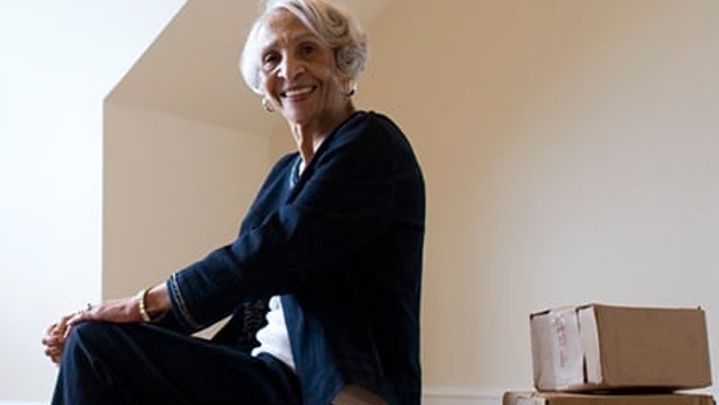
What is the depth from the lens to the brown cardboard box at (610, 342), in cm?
144.2
